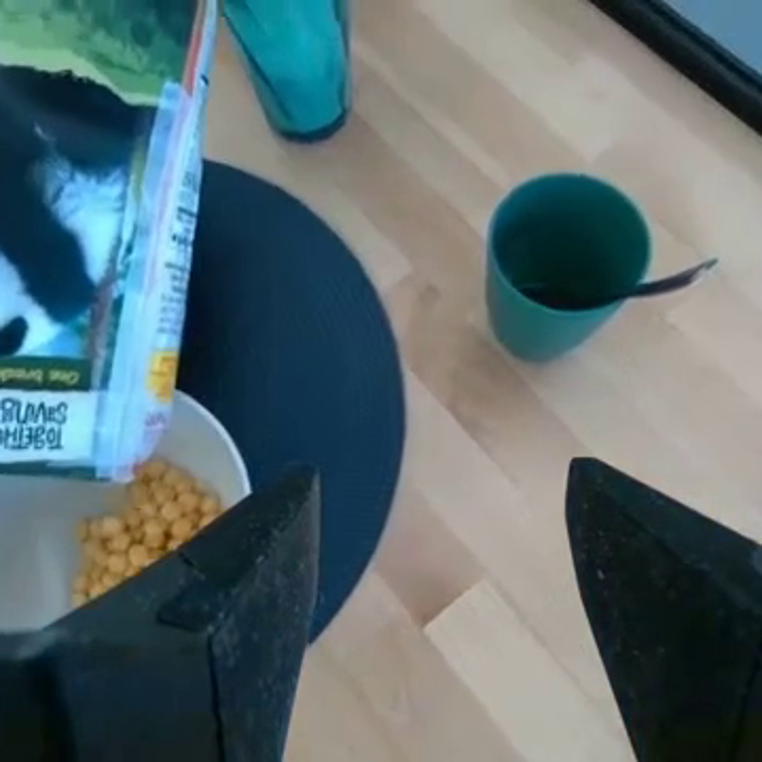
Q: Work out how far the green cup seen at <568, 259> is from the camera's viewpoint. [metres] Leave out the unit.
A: 0.398
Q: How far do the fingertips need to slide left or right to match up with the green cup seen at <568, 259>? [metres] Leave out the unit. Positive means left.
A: -0.101
